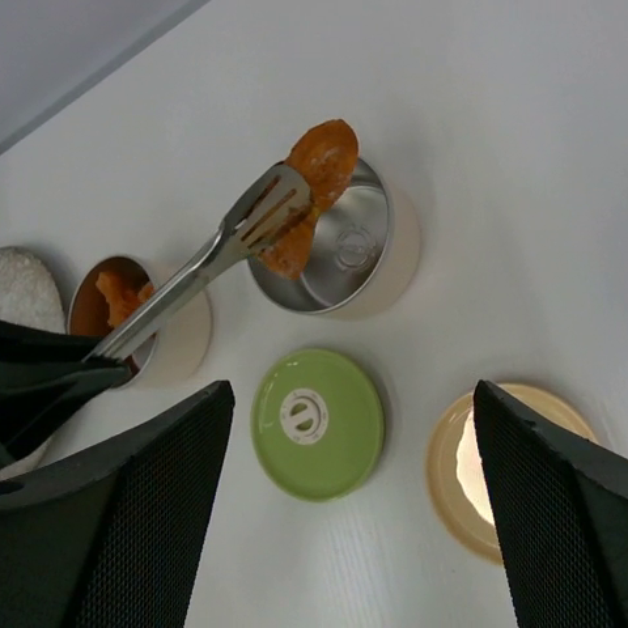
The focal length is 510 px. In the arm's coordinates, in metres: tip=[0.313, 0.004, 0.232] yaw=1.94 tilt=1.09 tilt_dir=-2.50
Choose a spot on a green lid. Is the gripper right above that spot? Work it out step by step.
Green lid: at (317, 411)
Going straight down, the gripper lands at: (502, 393)
Gap right in the image ~ -0.137 m
Gap up in the image ~ -0.013 m
Image right, in the arm's axes = (cos(yaw), sin(yaw)) = (cos(1.94), sin(1.94)) = (-0.361, 0.933)
Image up, in the arm's axes = (-sin(yaw), cos(yaw)) = (-0.933, -0.361)
Move = gap right * image right + gap up * image up = -0.137 * (-0.361, 0.933) + (-0.013) * (-0.933, -0.361) = (0.062, -0.123) m
Goal = tip + move = (0.313, 0.004) + (0.062, -0.123) = (0.375, -0.119) m
Distance to move = sqrt(0.062**2 + (-0.123)**2) = 0.138 m
Lined up (within 0.02 m)? 0.138 >= 0.02, so no
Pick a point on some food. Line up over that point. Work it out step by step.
Food: at (326, 153)
Going straight down, the gripper lands at: (502, 393)
Gap right in the image ~ -0.070 m
Gap up in the image ~ 0.134 m
Image right, in the arm's axes = (cos(yaw), sin(yaw)) = (cos(1.94), sin(1.94)) = (-0.361, 0.933)
Image up, in the arm's axes = (-sin(yaw), cos(yaw)) = (-0.933, -0.361)
Move = gap right * image right + gap up * image up = -0.070 * (-0.361, 0.933) + 0.134 * (-0.933, -0.361) = (-0.100, -0.114) m
Goal = tip + move = (0.313, 0.004) + (-0.100, -0.114) = (0.213, -0.110) m
Distance to move = sqrt((-0.100)**2 + (-0.114)**2) = 0.152 m
Lined up already (within 0.02 m)? 0.152 >= 0.02, so no
